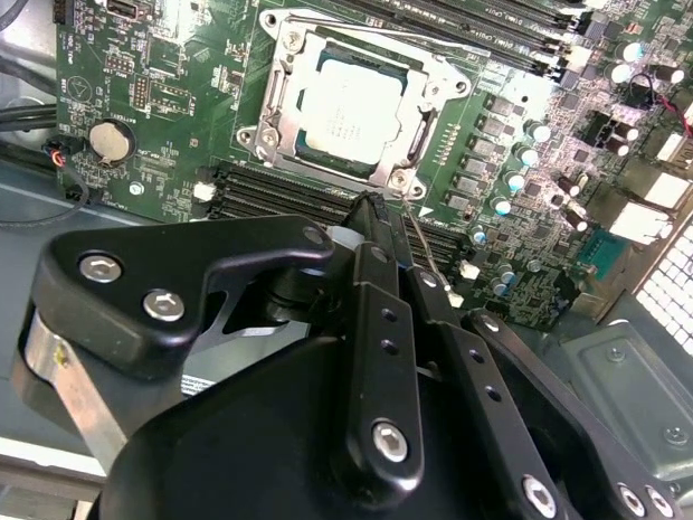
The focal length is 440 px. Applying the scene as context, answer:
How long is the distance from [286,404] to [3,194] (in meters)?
0.24

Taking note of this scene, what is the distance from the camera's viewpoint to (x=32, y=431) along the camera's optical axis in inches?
4.91

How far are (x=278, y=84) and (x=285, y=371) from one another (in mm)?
168

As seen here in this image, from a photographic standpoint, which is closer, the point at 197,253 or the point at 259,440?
the point at 259,440

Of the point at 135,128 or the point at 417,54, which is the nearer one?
the point at 417,54

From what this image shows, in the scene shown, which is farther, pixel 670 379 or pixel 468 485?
pixel 670 379

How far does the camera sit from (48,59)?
0.23m

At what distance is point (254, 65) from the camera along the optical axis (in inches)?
8.30

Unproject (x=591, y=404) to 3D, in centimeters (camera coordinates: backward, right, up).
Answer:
(-19.5, 10.8, -6.3)

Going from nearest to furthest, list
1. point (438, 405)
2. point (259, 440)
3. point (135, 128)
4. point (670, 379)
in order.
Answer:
point (259, 440)
point (438, 405)
point (670, 379)
point (135, 128)

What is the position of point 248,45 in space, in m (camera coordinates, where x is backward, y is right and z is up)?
(-0.206, -0.046, 0.102)

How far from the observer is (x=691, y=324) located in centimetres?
19.1

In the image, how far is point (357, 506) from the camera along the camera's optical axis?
0.203ft

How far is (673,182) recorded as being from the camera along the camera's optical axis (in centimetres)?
20.5

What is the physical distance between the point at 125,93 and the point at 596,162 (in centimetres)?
24.4

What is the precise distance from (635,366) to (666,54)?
0.14 m

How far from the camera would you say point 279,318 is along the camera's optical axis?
111mm

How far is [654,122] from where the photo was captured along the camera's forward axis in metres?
0.22

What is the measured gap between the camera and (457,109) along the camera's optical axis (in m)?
0.22

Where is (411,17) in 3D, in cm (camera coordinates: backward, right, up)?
(-19.7, 2.9, 11.0)

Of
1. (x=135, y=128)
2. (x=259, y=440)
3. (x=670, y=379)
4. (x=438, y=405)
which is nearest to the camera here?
(x=259, y=440)

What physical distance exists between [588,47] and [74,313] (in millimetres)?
217

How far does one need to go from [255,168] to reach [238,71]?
0.161 ft
